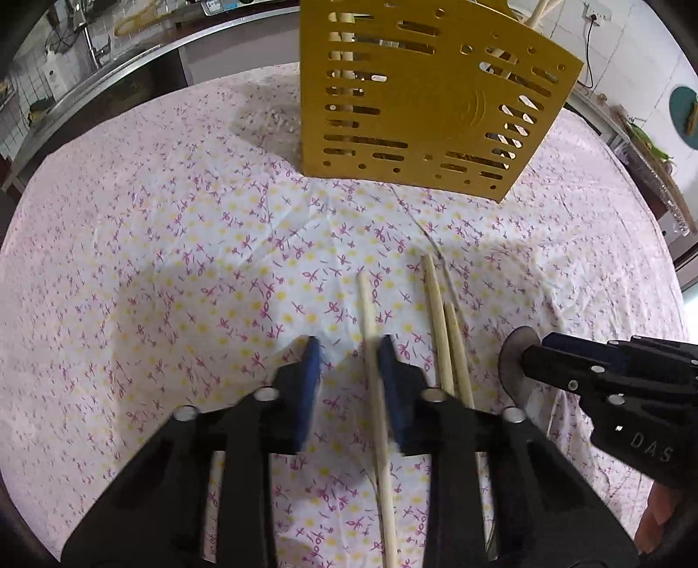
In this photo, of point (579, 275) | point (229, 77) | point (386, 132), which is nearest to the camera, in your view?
point (386, 132)

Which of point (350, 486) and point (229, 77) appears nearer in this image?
point (350, 486)

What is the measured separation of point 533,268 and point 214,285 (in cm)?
20.0

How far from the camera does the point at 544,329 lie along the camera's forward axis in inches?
5.37

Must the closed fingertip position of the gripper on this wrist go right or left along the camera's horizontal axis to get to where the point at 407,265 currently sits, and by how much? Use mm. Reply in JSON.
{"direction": "right", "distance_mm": 32}

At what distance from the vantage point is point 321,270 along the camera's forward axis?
139mm

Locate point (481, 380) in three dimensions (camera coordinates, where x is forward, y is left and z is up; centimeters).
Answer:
(12.2, -6.9, -5.3)

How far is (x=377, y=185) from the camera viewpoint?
167 millimetres

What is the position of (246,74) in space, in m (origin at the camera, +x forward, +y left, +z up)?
(0.230, 0.119, 0.238)

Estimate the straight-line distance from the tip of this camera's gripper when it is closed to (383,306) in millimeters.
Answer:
28

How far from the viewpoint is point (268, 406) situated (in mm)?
71

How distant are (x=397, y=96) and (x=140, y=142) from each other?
0.236 m

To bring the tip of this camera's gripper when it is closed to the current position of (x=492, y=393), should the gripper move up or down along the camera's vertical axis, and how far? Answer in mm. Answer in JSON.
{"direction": "down", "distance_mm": 26}

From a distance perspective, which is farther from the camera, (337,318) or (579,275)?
(579,275)

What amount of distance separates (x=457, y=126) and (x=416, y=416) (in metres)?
0.145

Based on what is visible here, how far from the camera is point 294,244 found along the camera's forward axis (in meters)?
0.144

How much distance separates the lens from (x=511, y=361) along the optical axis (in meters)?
0.120

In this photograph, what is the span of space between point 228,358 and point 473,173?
183mm

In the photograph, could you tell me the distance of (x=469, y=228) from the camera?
161mm

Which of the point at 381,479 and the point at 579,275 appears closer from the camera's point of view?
the point at 381,479

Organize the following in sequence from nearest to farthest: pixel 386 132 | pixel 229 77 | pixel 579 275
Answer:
1. pixel 386 132
2. pixel 579 275
3. pixel 229 77

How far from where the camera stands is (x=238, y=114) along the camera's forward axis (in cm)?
18.9

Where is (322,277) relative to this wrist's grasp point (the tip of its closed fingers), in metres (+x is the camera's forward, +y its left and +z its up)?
(0.007, 0.013, 0.036)

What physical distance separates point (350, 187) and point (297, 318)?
0.089 metres

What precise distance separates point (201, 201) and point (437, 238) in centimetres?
14.9

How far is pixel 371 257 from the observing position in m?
0.145

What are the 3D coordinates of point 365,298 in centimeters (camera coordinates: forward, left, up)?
(13.5, -0.8, -1.0)
